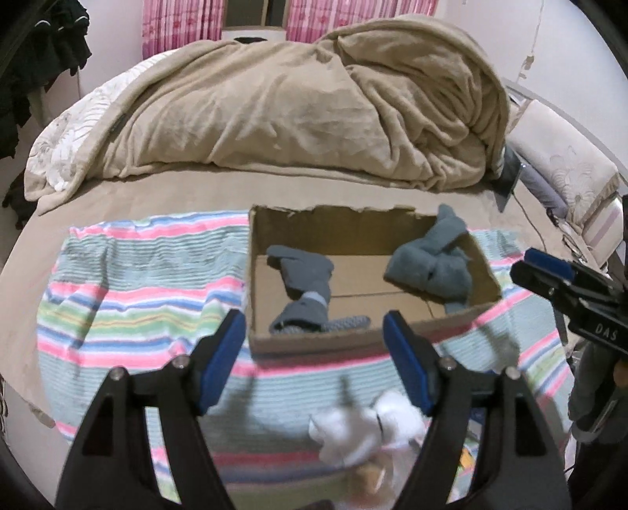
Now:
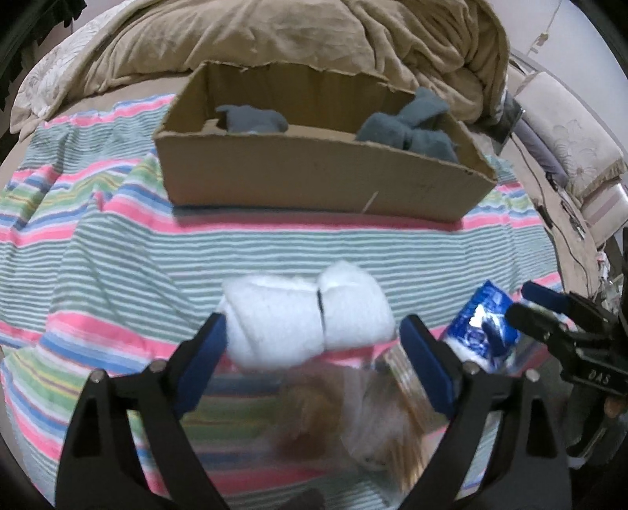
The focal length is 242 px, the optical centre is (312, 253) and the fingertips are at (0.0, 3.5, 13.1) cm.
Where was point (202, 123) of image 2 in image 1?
[254, 259]
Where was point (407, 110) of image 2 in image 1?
[431, 235]
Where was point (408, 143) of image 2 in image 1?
[432, 273]
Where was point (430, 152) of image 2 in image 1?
[449, 280]
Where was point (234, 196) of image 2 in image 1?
[306, 348]
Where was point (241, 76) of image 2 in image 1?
[289, 220]
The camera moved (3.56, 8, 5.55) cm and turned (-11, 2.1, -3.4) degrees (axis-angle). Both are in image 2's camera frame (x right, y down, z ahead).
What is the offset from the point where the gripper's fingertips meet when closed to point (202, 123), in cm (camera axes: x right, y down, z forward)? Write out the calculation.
In image 1: (254, 259)
Lens distortion: too large to triangulate
Estimated depth: about 18.2 cm
Right of the camera: about -10.1 cm
Down from the camera: about -12.0 cm
From the fingertips = (right, down, depth) - fingertips = (-10.1, -12.0, 18.2) - (0.0, 3.5, 13.1) = (-10.1, -15.5, 5.1) cm
Between the fingers? no
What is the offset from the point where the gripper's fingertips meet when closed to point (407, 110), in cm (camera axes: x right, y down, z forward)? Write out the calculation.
In image 1: (431, 235)
Lens distortion: too large to triangulate
Estimated depth: about 19.5 cm
Right of the camera: about 9.4 cm
Down from the camera: about -14.2 cm
From the fingertips = (right, down, depth) - fingertips = (9.4, -14.2, 19.5) - (0.0, 3.5, 13.1) = (9.4, -17.7, 6.4) cm
Between the fingers? no
